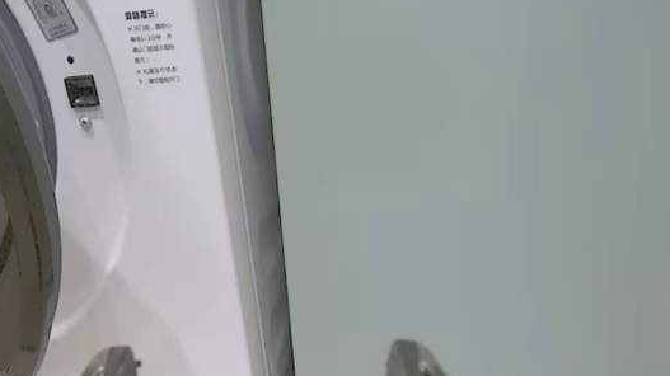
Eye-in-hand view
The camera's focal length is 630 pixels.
i need the depth for the surface at (562, 220)
A: 1.02 m B: 0.69 m C: 0.32 m D: 0.47 m
D
Say whether the surface at (74, 130) is located less than 0.2 m from the camera that shot this.
A: Yes B: No
B
what is distance between the surface at (540, 107) and the surface at (562, 220)
A: 0.09 m B: 0.05 m C: 0.15 m
A
please estimate depth for the surface at (540, 107)
A: 0.43 m B: 0.74 m
A
